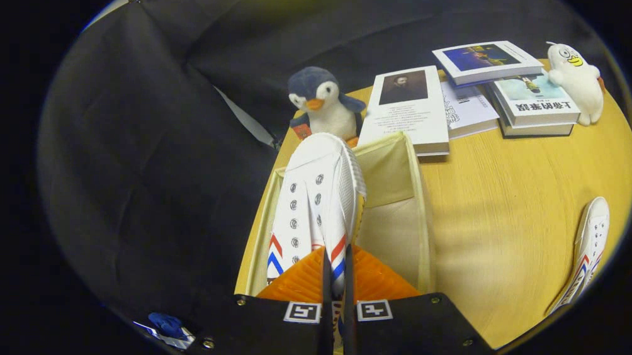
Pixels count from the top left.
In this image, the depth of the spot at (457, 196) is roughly 27.6 centimetres.
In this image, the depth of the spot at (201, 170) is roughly 77.6 centimetres.
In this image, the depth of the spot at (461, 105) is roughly 32.3 centimetres.
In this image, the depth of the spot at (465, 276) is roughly 20.2 centimetres.
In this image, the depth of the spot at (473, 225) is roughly 23.6 centimetres.
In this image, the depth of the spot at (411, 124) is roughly 32.8 centimetres.
